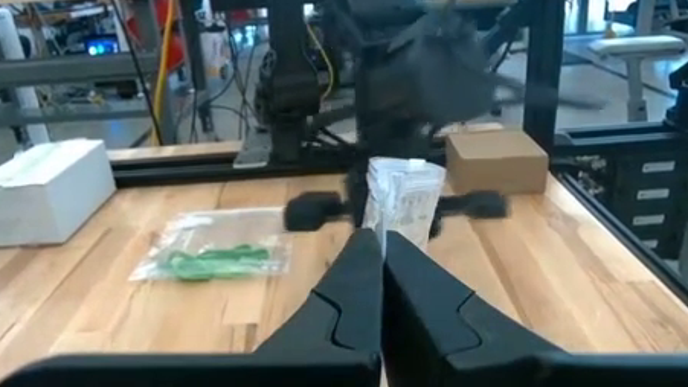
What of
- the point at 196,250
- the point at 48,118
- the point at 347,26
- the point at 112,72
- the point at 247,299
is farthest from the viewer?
the point at 48,118

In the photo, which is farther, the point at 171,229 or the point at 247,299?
the point at 171,229

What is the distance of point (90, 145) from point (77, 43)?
11.827 ft

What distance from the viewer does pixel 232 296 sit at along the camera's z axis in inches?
18.79

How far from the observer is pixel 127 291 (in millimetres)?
494

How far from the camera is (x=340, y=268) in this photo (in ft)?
0.275

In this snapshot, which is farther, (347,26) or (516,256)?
(516,256)

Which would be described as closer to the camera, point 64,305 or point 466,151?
point 64,305

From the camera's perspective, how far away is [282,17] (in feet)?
1.998

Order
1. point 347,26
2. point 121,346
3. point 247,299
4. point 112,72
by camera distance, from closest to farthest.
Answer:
point 347,26 → point 121,346 → point 247,299 → point 112,72

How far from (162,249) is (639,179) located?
66.9 centimetres

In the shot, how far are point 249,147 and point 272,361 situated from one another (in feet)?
2.546

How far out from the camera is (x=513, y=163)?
612 millimetres

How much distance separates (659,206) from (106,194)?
0.811 metres

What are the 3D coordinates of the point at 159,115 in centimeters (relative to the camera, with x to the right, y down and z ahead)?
(-44.3, -18.9, 116.8)

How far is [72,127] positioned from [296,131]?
9.987ft

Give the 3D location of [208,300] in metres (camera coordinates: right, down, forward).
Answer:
(-0.129, 0.102, 0.472)

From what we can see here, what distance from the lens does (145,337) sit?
1.411ft

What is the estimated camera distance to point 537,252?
1.675 ft

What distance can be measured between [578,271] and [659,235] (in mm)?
396

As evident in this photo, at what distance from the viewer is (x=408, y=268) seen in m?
0.085

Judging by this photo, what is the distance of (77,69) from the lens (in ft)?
7.107

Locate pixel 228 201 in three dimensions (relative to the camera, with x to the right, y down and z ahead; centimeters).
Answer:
(-15.7, 1.1, 66.6)
